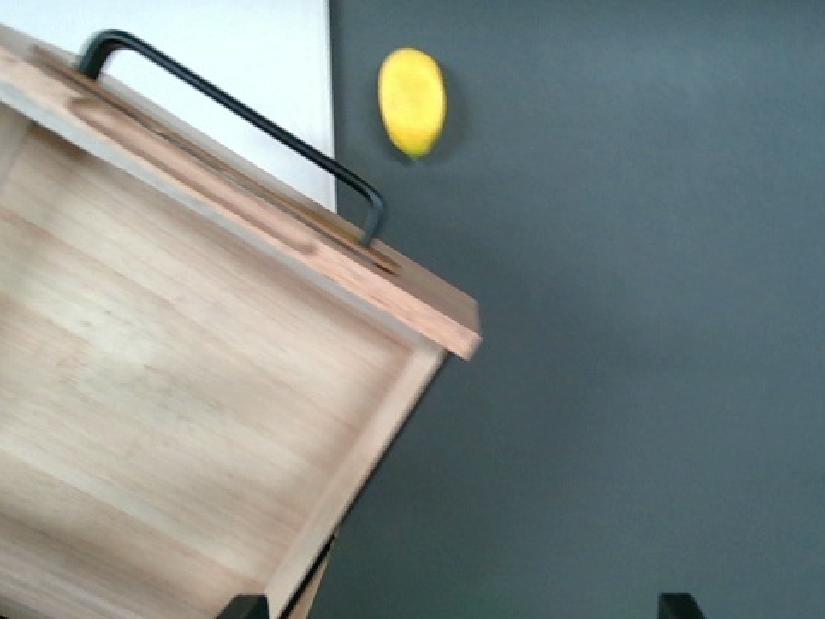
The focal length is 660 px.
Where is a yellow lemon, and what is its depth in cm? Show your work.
Pixel: (409, 81)
Edges: (412, 48), (412, 158)
Span in pixels = 158 - 48 = 110 px
True span ≈ 8.7 cm
Depth = focal length · true span / span in pixels = 660 · 8.7 / 110 = 52.2 cm
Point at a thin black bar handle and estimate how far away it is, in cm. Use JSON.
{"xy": [108, 41], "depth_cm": 34.1}
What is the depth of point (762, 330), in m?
0.66
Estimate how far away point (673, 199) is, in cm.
61.8
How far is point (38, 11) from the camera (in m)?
0.55
